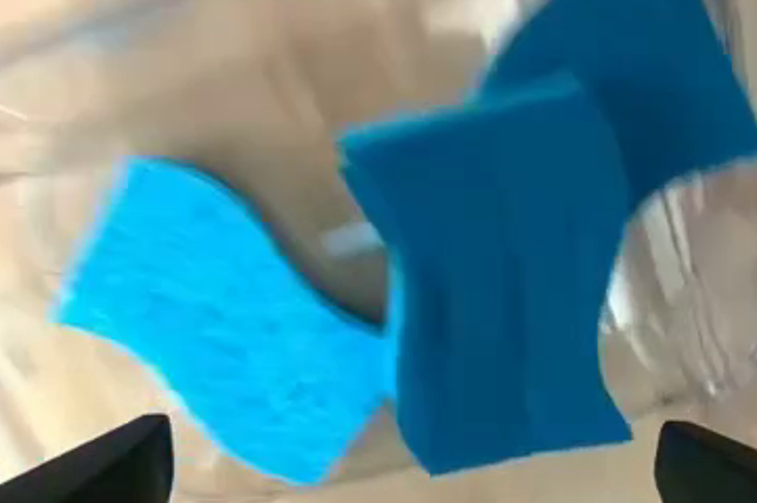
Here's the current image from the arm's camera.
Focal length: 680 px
### Would someone who claims the blue sponge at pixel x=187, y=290 lies left of the image centre be mistaken?
no

### Suppose I mirror this picture across its vertical axis. Would the blue sponge then appear on the right or left?
right

